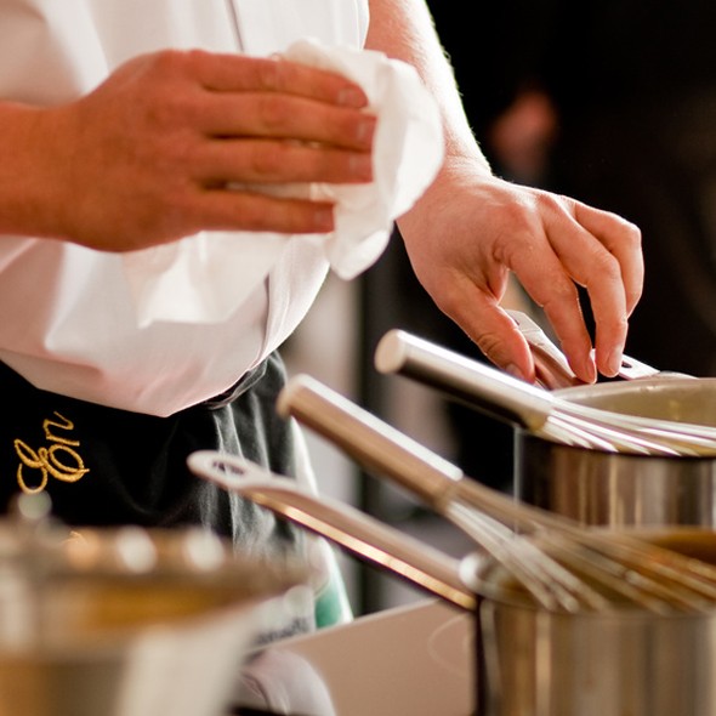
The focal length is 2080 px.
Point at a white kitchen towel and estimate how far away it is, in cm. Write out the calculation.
Position in the image: (358, 208)
Edges: (140, 324), (433, 101)
Size in the image = √((433 − 140)² + (324 − 101)²) = 368 px
Physical size ≈ 21.0 cm
Depth = focal length × physical size ÷ size in the image = 2080 × 21.0 ÷ 368 = 118.7 cm
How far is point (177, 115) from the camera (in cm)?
112.0
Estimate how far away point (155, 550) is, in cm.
94.7
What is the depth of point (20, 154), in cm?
119.3
